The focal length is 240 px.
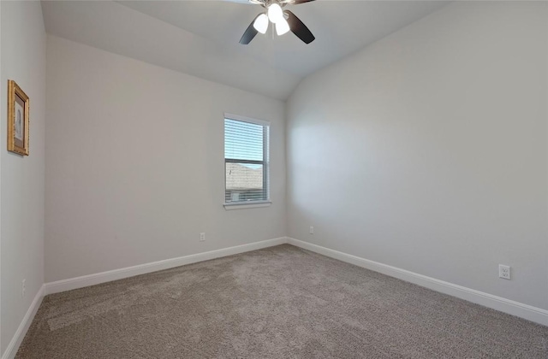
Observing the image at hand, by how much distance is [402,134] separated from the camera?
9.16 ft

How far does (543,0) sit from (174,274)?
14.3 feet

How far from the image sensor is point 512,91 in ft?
6.70

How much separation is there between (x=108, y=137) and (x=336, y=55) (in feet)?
10.3

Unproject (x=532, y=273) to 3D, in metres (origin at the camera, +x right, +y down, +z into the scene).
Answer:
(2.11, 0.77, 1.96)

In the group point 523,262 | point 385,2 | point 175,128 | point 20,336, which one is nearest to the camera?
point 20,336

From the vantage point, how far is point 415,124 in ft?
8.78

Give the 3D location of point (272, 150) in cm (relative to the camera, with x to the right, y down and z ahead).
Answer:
(-2, -53, 430)

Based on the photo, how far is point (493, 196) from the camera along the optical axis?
2.15 metres

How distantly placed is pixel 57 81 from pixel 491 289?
15.4 ft

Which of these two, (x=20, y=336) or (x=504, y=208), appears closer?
(x=20, y=336)

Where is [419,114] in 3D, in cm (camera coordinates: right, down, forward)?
(161, -72, 264)

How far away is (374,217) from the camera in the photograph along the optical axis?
3.07m

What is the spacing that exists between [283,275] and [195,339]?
137 cm

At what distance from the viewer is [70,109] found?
2.56m

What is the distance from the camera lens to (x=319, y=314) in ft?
6.71

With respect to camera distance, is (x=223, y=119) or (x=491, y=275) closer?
(x=491, y=275)

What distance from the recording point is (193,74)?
3.39m

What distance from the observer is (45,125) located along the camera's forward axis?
2430mm

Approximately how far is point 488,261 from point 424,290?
0.65 m

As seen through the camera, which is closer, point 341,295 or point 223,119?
point 341,295

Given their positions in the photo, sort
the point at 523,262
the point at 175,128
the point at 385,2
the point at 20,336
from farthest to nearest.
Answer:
the point at 175,128 → the point at 385,2 → the point at 523,262 → the point at 20,336

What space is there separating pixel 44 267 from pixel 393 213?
151 inches
